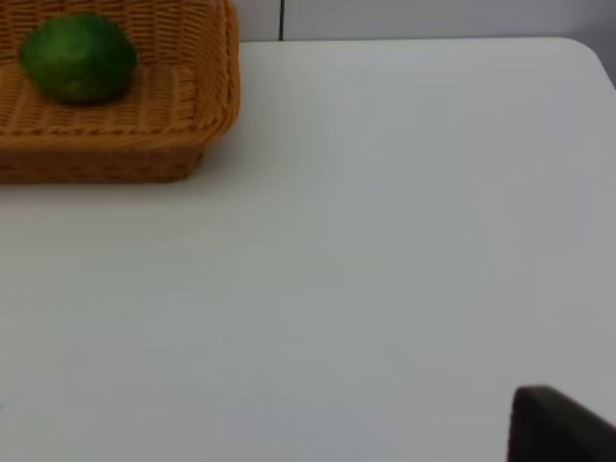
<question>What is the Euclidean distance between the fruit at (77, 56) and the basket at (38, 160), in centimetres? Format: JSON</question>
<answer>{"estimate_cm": 10.2}</answer>
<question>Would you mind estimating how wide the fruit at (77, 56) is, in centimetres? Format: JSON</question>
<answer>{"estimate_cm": 9.2}</answer>
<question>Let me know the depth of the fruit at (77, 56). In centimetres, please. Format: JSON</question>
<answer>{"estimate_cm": 57.8}</answer>
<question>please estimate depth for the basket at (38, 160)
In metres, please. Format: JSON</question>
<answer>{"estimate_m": 0.524}</answer>
